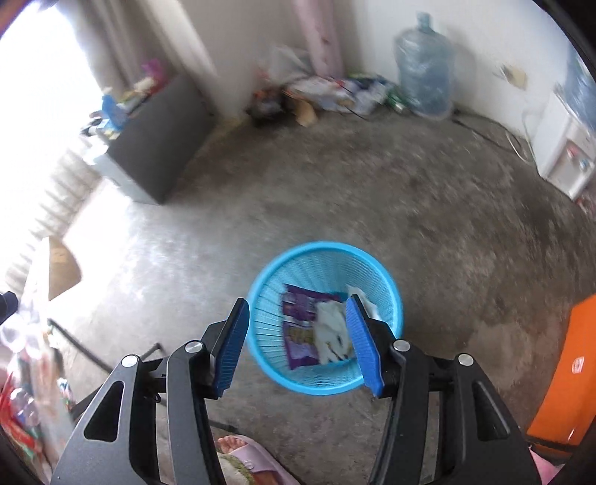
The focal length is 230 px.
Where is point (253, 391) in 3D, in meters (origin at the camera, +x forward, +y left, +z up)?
(0.500, 0.109, -0.371)

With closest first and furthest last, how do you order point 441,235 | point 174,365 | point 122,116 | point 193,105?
1. point 174,365
2. point 441,235
3. point 122,116
4. point 193,105

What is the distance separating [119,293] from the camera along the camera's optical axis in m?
0.79

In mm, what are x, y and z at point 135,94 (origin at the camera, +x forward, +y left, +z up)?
(694, 749, 709)

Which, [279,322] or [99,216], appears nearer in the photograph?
[279,322]

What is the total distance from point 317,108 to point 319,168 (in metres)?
0.40

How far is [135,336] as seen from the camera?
66.9 centimetres

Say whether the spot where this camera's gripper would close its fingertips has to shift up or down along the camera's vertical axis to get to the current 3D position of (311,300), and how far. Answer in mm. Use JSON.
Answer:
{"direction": "down", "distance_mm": 74}

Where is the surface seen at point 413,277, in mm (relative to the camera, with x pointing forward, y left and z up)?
(520, -297, -76)

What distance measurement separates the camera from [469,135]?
2.192 feet

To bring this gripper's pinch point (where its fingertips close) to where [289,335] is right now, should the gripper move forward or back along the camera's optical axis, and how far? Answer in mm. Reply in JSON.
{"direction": "forward", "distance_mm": 267}

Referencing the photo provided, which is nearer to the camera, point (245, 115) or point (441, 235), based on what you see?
point (441, 235)

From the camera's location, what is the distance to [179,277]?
723mm

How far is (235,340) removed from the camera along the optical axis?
88mm

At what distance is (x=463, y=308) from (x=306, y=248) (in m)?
0.43

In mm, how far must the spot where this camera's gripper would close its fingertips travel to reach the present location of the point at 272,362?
256

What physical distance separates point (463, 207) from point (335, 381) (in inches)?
23.94

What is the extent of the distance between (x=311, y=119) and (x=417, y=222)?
644mm

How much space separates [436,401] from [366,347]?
53.8cm

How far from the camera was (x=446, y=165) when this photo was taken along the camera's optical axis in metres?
0.64

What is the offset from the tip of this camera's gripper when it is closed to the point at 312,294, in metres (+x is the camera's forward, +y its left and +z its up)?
(0.345, -0.034, -0.063)

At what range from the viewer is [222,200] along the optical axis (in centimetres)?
82.1

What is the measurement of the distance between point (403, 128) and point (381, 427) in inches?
39.22

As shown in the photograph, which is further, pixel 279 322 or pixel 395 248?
pixel 395 248

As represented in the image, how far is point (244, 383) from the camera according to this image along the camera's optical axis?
51.5cm

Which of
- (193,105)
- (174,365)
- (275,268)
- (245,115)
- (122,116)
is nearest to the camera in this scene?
(174,365)

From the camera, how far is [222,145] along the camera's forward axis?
1.01 meters
